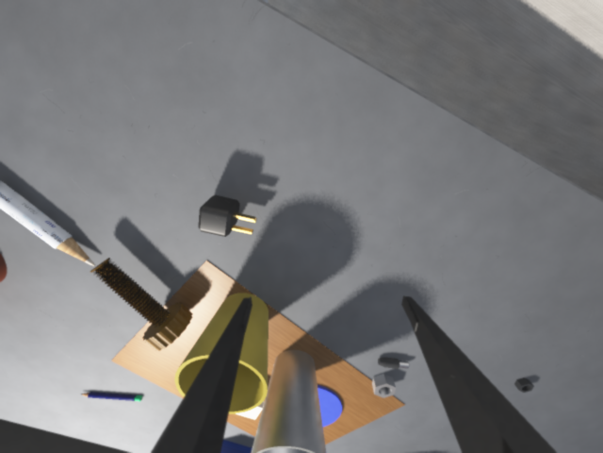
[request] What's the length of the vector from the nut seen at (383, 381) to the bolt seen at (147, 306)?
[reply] About 0.294 m
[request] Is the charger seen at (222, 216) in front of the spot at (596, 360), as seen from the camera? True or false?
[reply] True
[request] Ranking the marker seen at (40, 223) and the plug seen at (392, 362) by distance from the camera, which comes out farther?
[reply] The plug
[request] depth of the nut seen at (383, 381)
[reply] About 0.324 m
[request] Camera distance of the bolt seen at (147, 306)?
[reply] About 0.258 m
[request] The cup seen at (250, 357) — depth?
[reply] About 0.209 m
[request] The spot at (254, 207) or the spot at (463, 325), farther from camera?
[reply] The spot at (463, 325)
